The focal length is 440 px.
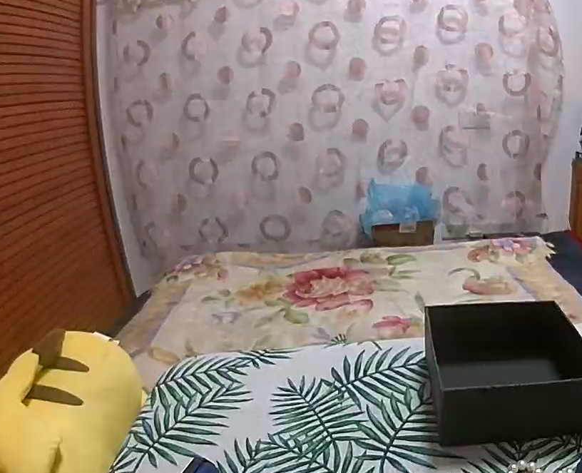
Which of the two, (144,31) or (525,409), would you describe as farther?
(144,31)

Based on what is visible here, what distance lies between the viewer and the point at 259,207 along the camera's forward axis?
2.293m

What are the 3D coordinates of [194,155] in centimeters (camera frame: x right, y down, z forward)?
(-51.3, -43.4, 224.3)

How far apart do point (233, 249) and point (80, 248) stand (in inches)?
48.80

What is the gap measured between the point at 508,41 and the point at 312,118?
1.078 metres

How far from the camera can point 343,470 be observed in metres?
0.285

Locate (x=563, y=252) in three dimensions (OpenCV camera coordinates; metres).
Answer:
(0.937, 0.020, 1.319)

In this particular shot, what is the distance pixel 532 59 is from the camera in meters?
1.922

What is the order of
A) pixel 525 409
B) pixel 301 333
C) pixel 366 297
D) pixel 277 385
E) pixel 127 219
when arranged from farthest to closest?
pixel 127 219, pixel 366 297, pixel 301 333, pixel 277 385, pixel 525 409

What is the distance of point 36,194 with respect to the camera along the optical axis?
96.5 cm

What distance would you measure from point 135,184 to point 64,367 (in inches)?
71.63

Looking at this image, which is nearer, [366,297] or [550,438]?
[550,438]

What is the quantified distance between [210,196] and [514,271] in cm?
156.9

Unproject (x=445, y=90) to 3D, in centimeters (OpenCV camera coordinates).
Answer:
(72.8, -77.2, 205.3)

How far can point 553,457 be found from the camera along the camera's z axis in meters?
0.246

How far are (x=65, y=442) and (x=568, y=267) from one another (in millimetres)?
1418

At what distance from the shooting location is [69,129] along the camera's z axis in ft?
3.692

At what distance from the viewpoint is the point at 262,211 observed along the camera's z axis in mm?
2299

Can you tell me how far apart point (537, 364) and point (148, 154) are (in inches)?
87.60

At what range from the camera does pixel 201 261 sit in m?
1.559

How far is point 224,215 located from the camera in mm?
2318

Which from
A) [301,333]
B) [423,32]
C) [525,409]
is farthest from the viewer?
[423,32]

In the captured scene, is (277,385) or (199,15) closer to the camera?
(277,385)
